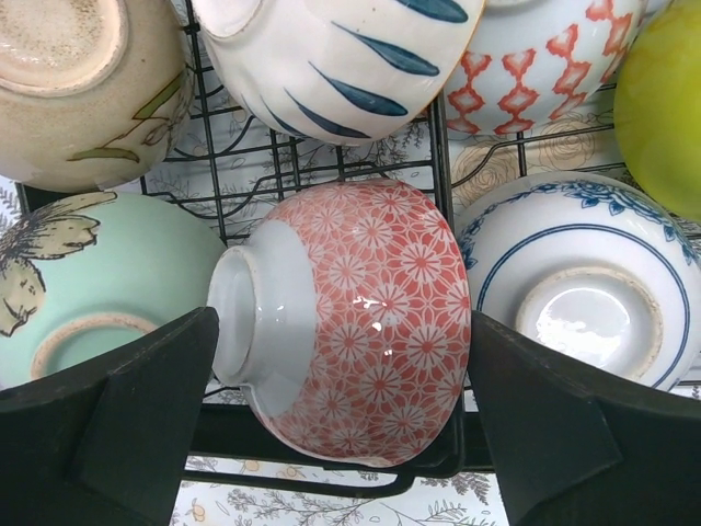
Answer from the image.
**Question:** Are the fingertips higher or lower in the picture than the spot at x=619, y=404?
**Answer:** higher

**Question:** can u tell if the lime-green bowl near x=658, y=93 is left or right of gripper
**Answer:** right

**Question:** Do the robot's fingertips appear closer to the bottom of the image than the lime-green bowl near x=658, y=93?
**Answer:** yes

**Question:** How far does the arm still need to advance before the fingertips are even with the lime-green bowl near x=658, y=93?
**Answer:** 7.3 cm

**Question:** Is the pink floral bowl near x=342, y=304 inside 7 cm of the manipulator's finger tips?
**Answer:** yes

